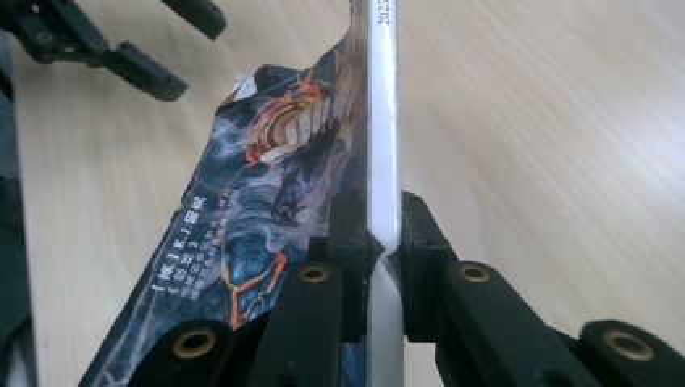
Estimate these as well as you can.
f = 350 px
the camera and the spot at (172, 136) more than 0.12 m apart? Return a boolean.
True
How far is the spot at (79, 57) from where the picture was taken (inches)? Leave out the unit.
7.4
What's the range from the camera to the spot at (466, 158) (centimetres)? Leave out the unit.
23.0
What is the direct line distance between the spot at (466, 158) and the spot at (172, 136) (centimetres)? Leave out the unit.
19.9
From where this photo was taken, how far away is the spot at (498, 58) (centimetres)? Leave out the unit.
26.9
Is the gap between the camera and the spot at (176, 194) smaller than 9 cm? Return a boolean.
False
